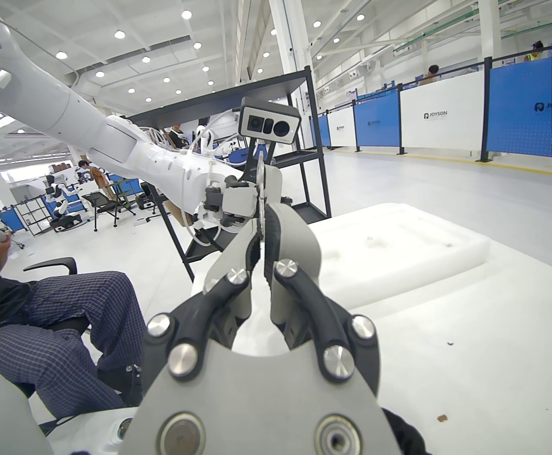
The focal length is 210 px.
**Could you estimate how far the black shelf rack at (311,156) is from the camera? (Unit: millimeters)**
approx. 870 millimeters

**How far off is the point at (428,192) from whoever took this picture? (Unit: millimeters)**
approx. 1933 millimeters

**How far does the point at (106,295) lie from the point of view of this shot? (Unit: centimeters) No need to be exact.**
approx. 71 centimeters

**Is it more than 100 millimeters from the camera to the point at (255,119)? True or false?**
true

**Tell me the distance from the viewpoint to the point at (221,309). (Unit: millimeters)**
approx. 78 millimeters

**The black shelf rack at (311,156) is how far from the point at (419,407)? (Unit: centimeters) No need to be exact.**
approx. 83 centimeters

